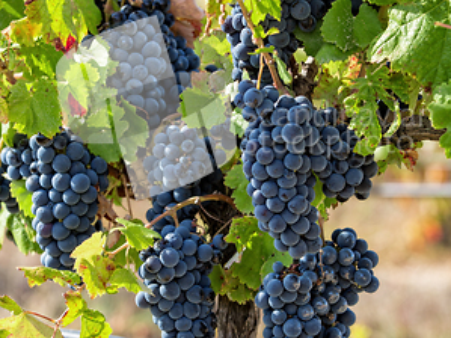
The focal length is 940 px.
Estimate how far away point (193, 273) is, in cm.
84.2
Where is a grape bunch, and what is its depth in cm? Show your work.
Position in the image: (281, 166)
Endpoints: (267, 86), (297, 257)
Apparent size = √((297 - 267)² + (257 - 86)²) = 174 px
Actual size ≈ 13.6 cm
Depth = focal length · actual size / apparent size = 940 · 13.6 / 174 = 73.5 cm
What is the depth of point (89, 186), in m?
0.855
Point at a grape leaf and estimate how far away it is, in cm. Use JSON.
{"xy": [427, 38], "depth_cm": 69.5}
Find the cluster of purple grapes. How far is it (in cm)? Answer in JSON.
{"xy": [183, 296], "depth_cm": 84.2}
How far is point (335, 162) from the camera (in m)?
0.771
